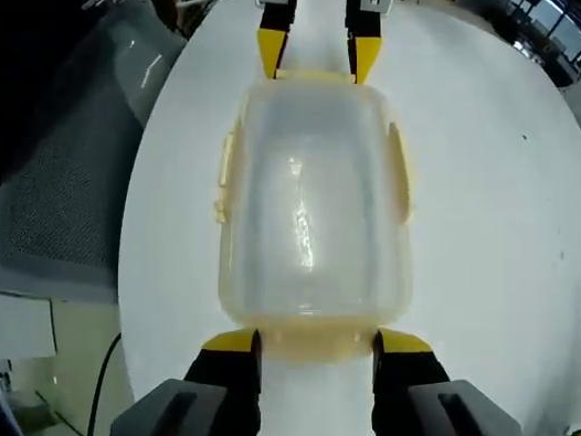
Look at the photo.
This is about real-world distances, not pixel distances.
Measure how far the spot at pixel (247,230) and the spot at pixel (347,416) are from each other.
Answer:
~18.9 centimeters
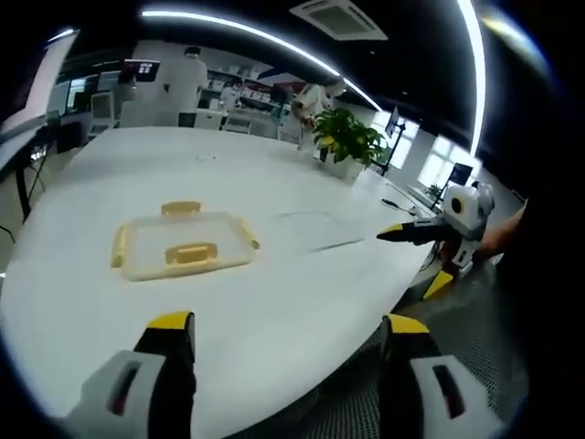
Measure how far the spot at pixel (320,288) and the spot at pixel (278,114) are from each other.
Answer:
~446.9 centimeters
